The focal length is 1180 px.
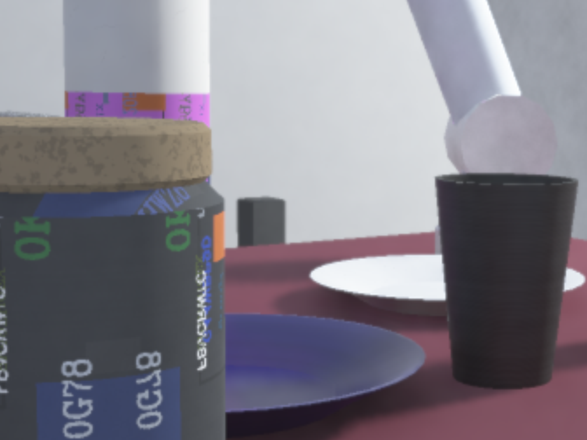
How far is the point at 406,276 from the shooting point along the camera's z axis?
0.952m

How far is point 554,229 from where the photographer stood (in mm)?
617

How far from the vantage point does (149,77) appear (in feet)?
2.367

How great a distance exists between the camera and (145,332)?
28.3cm

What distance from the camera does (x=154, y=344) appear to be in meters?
0.284

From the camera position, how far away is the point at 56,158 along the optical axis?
0.900ft

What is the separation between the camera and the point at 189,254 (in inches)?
11.42

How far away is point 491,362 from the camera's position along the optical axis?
0.629 m
